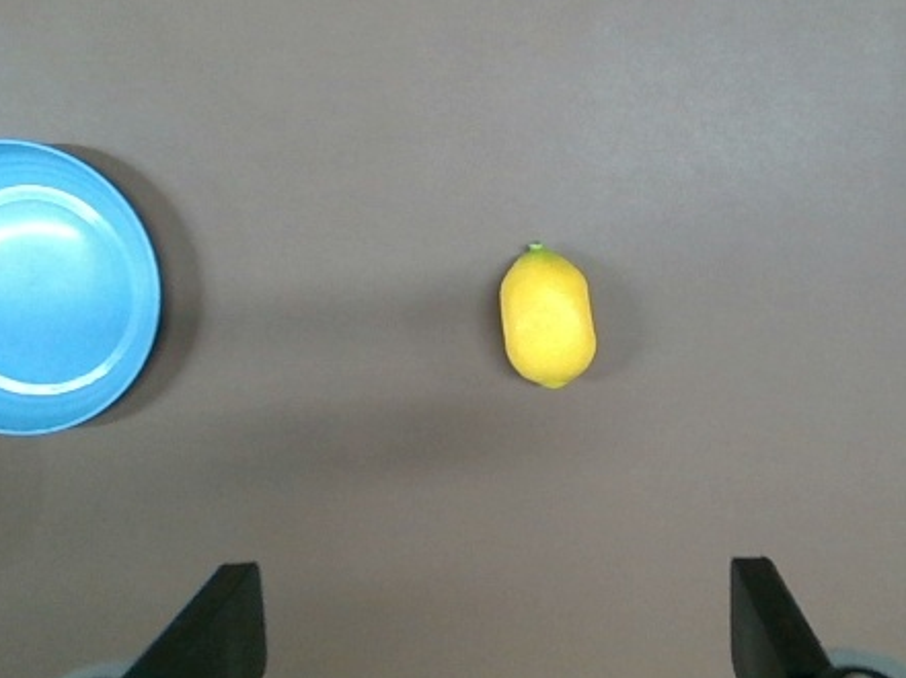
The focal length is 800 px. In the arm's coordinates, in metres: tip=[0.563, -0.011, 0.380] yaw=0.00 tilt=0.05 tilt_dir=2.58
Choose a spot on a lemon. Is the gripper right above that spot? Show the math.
Lemon: pixel (549, 329)
Going straight down, the gripper lands at: (549, 333)
Offset right in the image ≈ 0.000 m
Offset up in the image ≈ 0.002 m
Image right, in the arm's axes = (cos(yaw), sin(yaw)) = (cos(0.00), sin(0.00)) = (1.000, 0.000)
Image up, in the arm's axes = (-sin(yaw), cos(yaw)) = (0.000, 1.000)
Move = offset right · image right + offset up · image up = 0.000 · (1.000, 0.000) + 0.002 · (0.000, 1.000) = (0.000, 0.002) m
New position = tip + move = (0.563, -0.011) + (0.000, 0.002) = (0.563, -0.009) m
Distance to move = √(0.000² + 0.002²) = 0.002 m
Lined up (within 0.02 m)? 0.002 < 0.02, so yes
